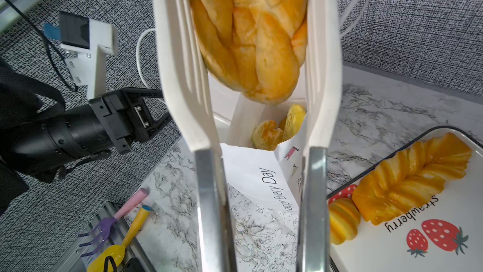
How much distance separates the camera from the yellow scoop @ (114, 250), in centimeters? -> 50.5 cm.
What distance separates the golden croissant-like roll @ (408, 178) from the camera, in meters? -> 0.367 m.
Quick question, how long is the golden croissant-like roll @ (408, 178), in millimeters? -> 224 mm.
